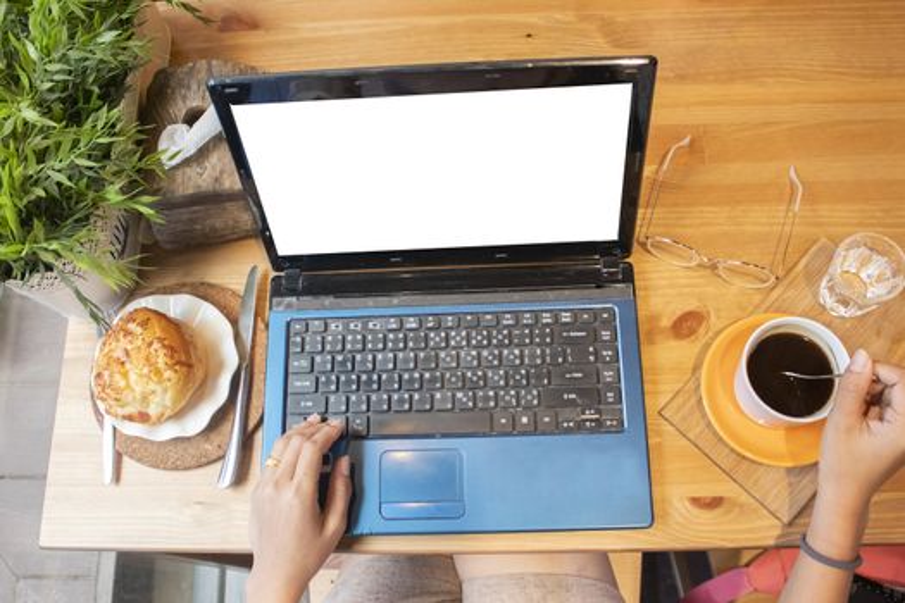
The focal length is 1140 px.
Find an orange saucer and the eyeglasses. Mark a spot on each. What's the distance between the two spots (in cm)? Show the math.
Orange saucer: pixel (736, 417), depth ≈ 100.1 cm
Eyeglasses: pixel (719, 264), depth ≈ 105.6 cm
Gap in the image plane ≈ 13.6 cm
Depth gap = 105.6 - 100.1 = 5.5 cm
Distance = √(gap in the image plane² + depth gap²) = √(13.6² + 5.5²) = 14.7 cm
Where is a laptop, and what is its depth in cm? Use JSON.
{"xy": [457, 285], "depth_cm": 104.6}
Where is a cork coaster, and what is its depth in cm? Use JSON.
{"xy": [223, 416], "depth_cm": 103.3}
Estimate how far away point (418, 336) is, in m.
1.029
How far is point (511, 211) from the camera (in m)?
1.002
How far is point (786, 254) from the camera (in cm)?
105.7
